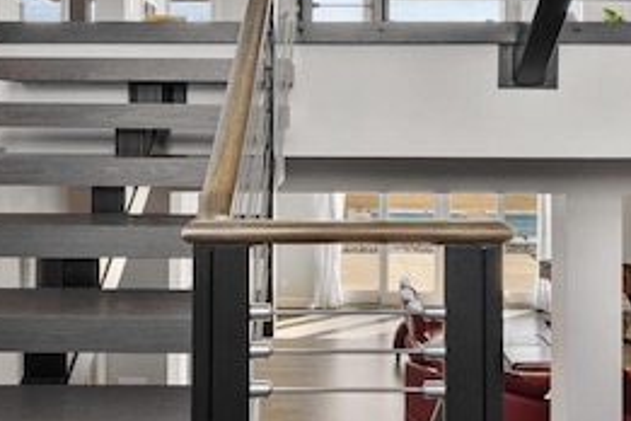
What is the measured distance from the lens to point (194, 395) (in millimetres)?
1276

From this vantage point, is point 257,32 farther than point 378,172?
No

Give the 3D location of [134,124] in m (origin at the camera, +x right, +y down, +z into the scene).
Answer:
(-0.61, -0.29, 3.02)

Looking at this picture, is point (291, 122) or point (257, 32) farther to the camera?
point (291, 122)

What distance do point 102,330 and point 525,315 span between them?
8444mm

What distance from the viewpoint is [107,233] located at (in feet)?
8.18

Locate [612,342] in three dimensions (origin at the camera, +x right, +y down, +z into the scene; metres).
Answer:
(1.58, 0.69, 4.83)

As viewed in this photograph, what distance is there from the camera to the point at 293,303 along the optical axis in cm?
1217

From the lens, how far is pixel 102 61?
3.23 metres

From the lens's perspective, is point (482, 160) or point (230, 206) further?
point (482, 160)

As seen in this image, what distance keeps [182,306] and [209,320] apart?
1.03 m

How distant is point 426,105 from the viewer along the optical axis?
3671 millimetres

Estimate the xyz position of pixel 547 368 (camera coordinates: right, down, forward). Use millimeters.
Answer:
(1806, 1216, 7078)

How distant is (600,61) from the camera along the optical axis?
3.63 metres

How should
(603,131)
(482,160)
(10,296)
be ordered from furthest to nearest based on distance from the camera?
(482,160) → (603,131) → (10,296)

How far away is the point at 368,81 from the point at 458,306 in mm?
2479

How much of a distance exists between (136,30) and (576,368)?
9.56 feet

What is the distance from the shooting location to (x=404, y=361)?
303 inches

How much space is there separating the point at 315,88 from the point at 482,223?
8.21 ft

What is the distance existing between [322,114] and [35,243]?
1507 millimetres

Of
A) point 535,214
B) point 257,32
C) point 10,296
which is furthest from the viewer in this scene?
point 535,214

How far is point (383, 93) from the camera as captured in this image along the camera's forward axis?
3.68 meters

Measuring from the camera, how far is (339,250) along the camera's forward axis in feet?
39.4
